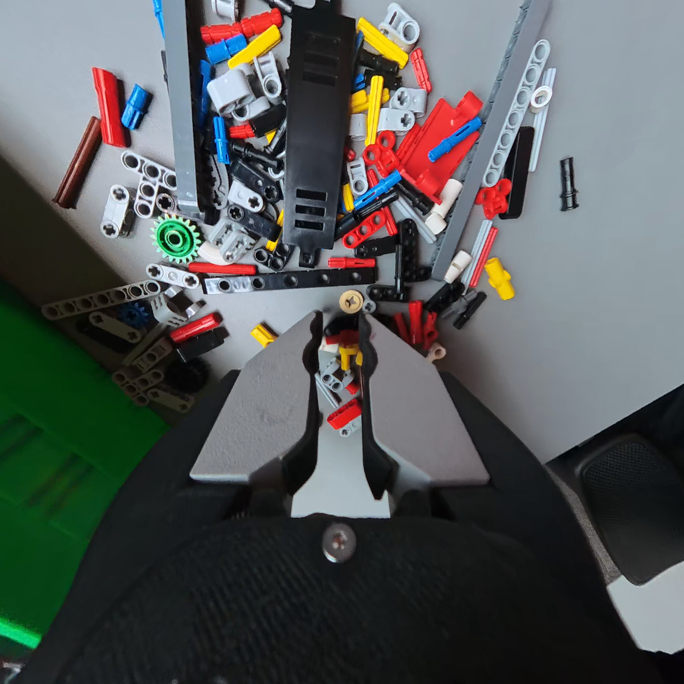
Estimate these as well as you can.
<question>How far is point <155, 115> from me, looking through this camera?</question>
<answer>Its depth is about 12.0 cm.</answer>
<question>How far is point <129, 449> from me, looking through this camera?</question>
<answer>Its depth is about 13.8 cm.</answer>
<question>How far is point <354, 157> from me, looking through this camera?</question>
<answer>Its depth is about 13.1 cm.</answer>
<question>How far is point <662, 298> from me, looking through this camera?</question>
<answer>Its depth is about 17.9 cm.</answer>
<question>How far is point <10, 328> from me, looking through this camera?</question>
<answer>Its depth is about 12.2 cm.</answer>
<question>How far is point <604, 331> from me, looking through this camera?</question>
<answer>Its depth is about 18.4 cm.</answer>
